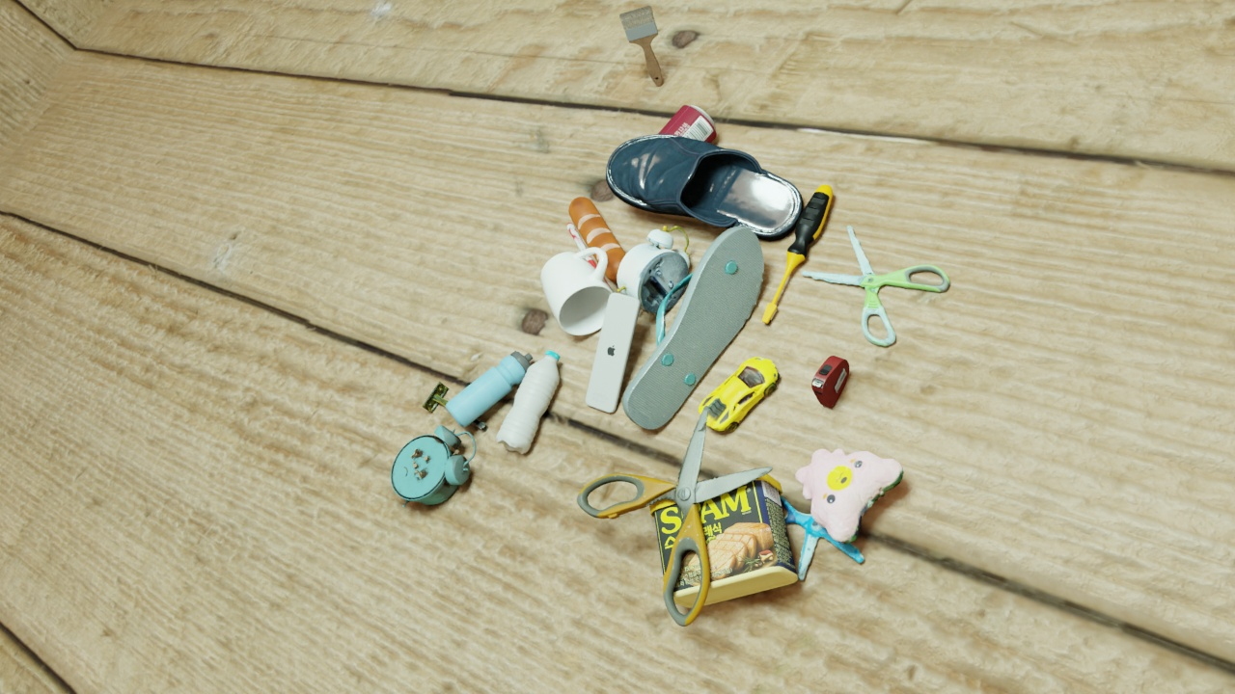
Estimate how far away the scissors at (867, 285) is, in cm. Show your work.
Edges: (810, 270), (886, 346)
Actual size across the line of sight ≈ 12.5 cm
Size in the image = √((886 - 810)² + (346 - 270)²) = 107 px
Focal length ≈ 890 px
Depth = focal length · actual size / size in the image = 890 · 12.5 / 107 = 104.0 cm
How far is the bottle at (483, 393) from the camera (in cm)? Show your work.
Edges: (453, 418), (530, 355)
Actual size across the line of sight ≈ 13.1 cm
Size in the image = √((530 - 453)² + (418 - 355)²) = 99 px
Depth = focal length · actual size / size in the image = 890 · 13.1 / 99 = 117.8 cm
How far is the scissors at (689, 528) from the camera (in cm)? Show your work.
Edges: (586, 512), (720, 402)
Actual size across the line of sight ≈ 18.0 cm
Size in the image = √((720 - 586)² + (512 - 402)²) = 173 px
Depth = focal length · actual size / size in the image = 890 · 18.0 / 173 = 92.6 cm
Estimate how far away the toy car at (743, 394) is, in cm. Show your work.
Edges: (706, 425), (773, 363)
Actual size across the line of sight ≈ 10.6 cm
Size in the image = √((773 - 706)² + (425 - 363)²) = 91 px
Depth = focal length · actual size / size in the image = 890 · 10.6 / 91 = 103.7 cm
